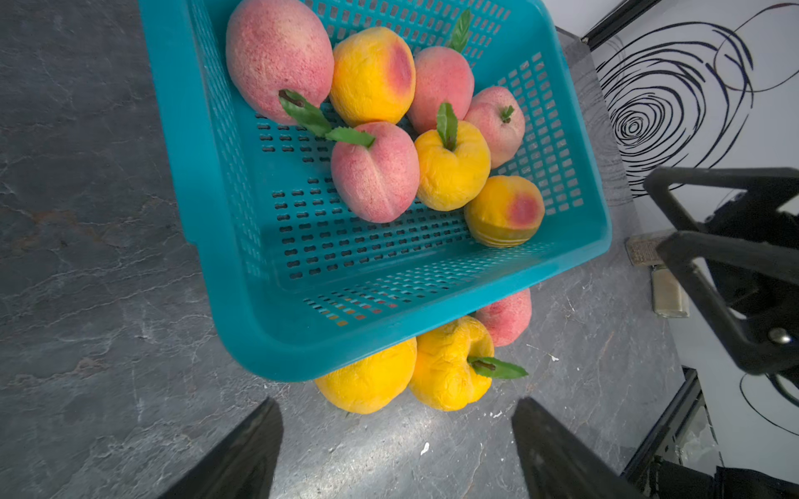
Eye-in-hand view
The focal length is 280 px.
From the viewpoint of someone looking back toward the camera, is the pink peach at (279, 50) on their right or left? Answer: Right
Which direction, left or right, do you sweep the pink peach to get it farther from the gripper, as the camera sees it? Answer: Left
